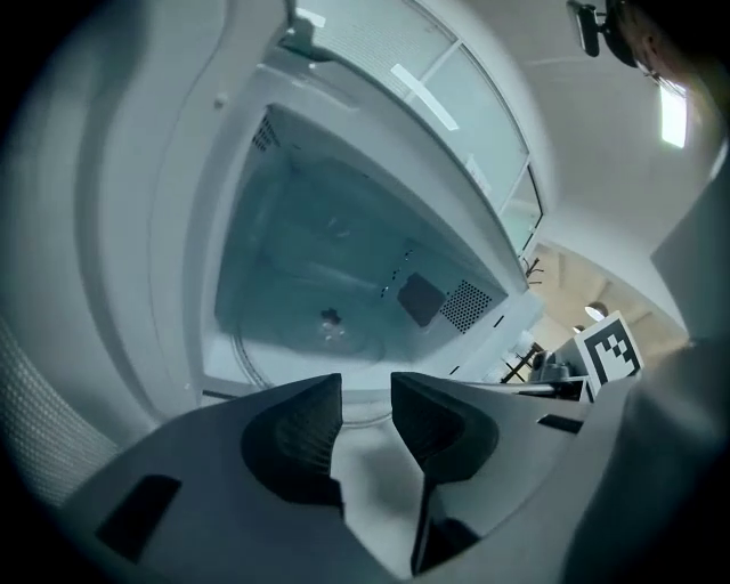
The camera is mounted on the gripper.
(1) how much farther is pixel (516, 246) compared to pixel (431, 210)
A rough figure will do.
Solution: 138 cm more distance.
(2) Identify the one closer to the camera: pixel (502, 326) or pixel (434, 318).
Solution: The closer one is pixel (502, 326).
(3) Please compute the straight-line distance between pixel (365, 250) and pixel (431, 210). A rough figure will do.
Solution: Around 26 cm.
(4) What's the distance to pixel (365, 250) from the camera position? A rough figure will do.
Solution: Estimated at 36 cm.
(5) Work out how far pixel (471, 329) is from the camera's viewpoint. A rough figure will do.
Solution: It's about 22 cm away.
